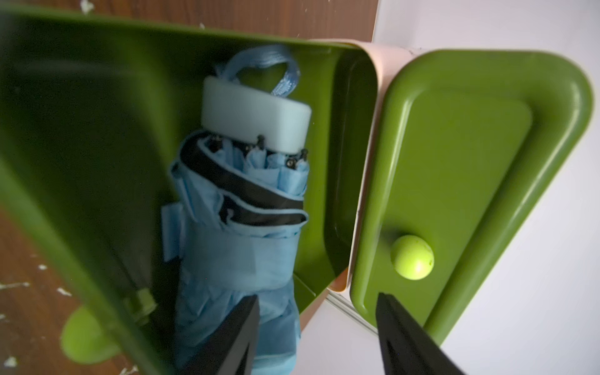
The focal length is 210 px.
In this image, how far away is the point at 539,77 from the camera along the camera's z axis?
0.07 meters

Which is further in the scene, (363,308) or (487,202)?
(363,308)

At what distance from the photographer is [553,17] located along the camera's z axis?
30.0cm

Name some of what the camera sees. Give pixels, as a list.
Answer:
- folded blue umbrella (240, 227)

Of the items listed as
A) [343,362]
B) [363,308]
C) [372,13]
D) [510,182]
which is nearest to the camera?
[510,182]

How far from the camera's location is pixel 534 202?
8.9cm

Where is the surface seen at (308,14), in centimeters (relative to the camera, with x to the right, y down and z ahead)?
(0.2, -22.9, 29.8)

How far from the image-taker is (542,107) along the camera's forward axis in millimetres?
77

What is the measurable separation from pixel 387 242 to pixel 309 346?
2.083 ft

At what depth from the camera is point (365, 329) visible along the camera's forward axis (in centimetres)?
68.1

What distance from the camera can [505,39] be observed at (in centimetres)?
33.1

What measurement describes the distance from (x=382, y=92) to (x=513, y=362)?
698mm

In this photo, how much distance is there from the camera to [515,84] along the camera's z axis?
0.08 metres

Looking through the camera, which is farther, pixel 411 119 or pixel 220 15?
pixel 220 15

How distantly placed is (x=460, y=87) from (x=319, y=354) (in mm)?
716

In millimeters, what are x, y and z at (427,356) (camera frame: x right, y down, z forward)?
(34, 45, 60)

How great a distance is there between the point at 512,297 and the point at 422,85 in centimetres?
56.7

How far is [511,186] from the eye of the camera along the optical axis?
0.296 feet
